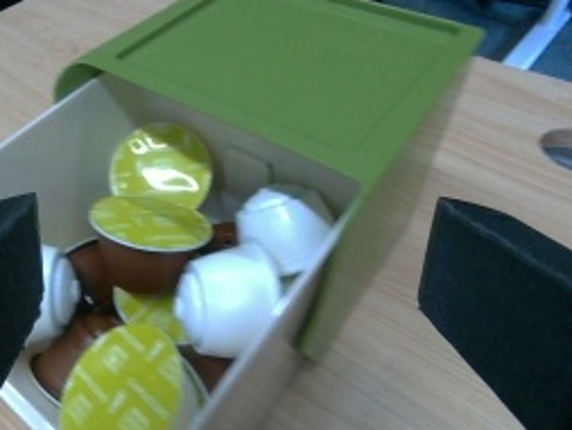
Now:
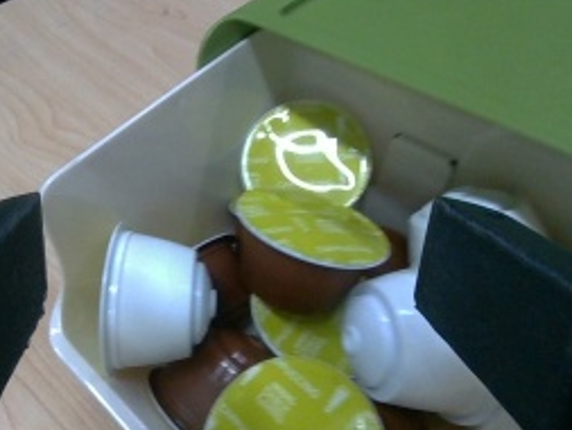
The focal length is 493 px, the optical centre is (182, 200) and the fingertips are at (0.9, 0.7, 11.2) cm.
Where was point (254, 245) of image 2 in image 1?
[102, 241]
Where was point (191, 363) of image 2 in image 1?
[60, 342]
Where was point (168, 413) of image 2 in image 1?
[44, 386]
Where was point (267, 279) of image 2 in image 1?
[118, 268]
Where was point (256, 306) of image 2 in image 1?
[118, 292]
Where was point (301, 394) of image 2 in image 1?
[132, 351]
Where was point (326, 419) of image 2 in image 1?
[146, 365]
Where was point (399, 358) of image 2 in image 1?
[205, 316]
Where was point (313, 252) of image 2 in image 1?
[142, 241]
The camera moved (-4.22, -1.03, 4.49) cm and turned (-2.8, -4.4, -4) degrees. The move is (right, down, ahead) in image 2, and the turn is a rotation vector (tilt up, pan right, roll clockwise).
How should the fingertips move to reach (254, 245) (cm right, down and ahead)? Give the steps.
In image 1: (102, 241)
Lens distortion: small
With the camera's turn undone = (102, 241) rotated by (2.8, 4.4, 4) degrees = (139, 212)
Parallax in x = 139 - 254 = -115 px
Pixels from centre = 139 - 182 = -43 px
Depth = (focal length * move right - pixels from centre * move ahead) / parallax = (493 * (-4.22) - (-43) * 4.49) / (-115) = (-2080.46 - (-193.07)) / (-115) = -1887.39 / (-115) = 16.4 cm
Right of the camera = (x - centre x) * depth / focal length = (254 - 182) * 16.4 / 493 = 2.4 cm
Down from the camera = (y - centre y) * depth / focal length = (245 - 200) * 16.4 / 493 = 1.5 cm
Offset = (right, down, depth) - fingertips = (2.4, 1.5, 16.4) - (0.9, 0.7, 11.2) = (1.5, 0.8, 5.2) cm
Between the fingers? no
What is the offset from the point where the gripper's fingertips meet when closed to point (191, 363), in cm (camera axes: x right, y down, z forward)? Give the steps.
In image 1: (60, 342)
Lens distortion: small
With the camera's turn undone = (60, 342) rotated by (2.8, 4.4, 4) degrees = (92, 307)
Parallax in x = 92 - 191 = -99 px
Pixels from centre = 92 - 182 = -90 px
Depth = (focal length * move right - pixels from centre * move ahead) / parallax = (493 * (-4.22) - (-90) * 4.49) / (-99) = (-2080.46 - (-404.1)) / (-99) = -1676.36 / (-99) = 16.9 cm
Right of the camera = (x - centre x) * depth / focal length = (191 - 182) * 16.9 / 493 = 0.3 cm
Down from the camera = (y - centre y) * depth / focal length = (363 - 200) * 16.9 / 493 = 5.6 cm
Offset = (right, down, depth) - fingertips = (0.3, 5.6, 16.9) - (0.9, 0.7, 11.2) = (-0.6, 4.9, 5.7) cm
Between the fingers? no
